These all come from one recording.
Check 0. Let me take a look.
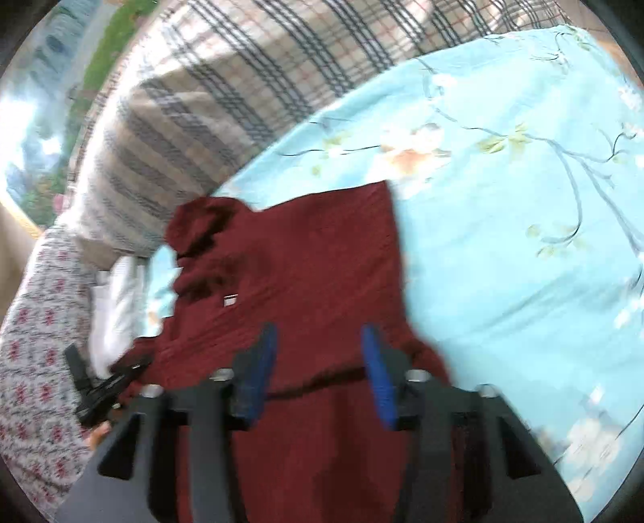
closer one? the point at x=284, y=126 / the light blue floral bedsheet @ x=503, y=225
The light blue floral bedsheet @ x=503, y=225
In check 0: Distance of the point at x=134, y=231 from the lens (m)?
0.48 meters
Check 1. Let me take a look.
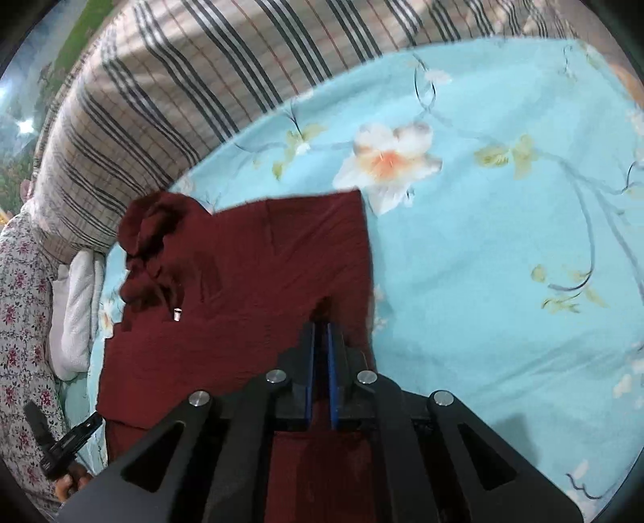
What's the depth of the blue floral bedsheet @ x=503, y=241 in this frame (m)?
0.12 meters
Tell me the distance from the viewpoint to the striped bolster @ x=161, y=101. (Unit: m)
0.24 meters
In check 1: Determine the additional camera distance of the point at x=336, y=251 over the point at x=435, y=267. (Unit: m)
0.04 meters
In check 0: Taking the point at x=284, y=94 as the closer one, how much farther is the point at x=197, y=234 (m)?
0.05 meters
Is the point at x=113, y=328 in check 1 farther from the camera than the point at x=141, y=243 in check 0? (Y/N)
N
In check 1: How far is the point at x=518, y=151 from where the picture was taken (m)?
0.13 meters
